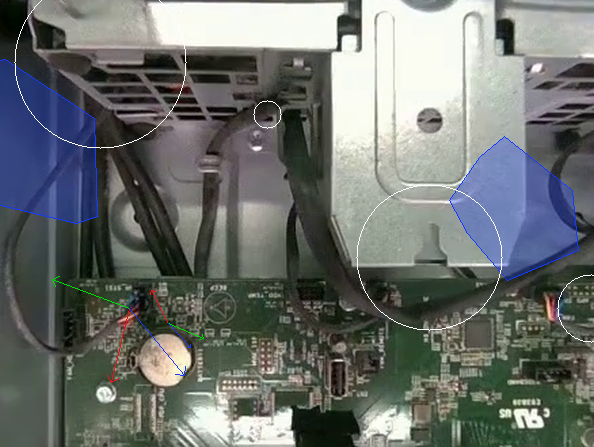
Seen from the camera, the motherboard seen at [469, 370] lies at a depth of 21.5 cm.
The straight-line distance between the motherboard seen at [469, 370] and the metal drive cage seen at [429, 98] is 12.7 cm.
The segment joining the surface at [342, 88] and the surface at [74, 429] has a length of 16.8 cm.
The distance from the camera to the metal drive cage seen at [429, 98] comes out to 13.2 cm.
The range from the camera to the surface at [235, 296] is 21.1 cm.
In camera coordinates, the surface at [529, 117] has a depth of 20.9 cm.
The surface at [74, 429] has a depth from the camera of 20.7 cm.
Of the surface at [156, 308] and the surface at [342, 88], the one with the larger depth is the surface at [156, 308].
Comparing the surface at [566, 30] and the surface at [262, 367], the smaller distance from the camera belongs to the surface at [566, 30].
